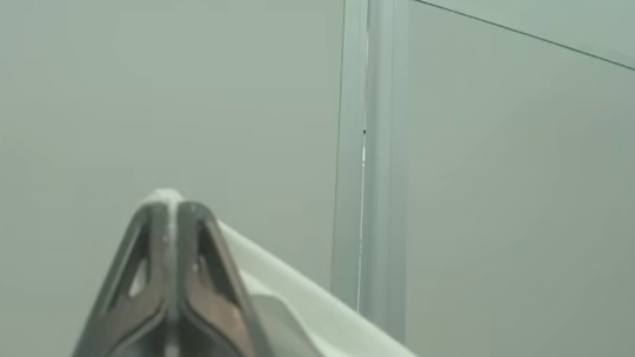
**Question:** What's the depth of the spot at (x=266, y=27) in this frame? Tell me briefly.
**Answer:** It's roughly 48 cm from the lens.

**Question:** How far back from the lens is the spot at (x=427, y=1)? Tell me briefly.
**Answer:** It's about 58 cm away.

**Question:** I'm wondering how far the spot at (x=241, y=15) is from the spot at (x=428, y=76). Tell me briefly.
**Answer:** Close to 19 cm.

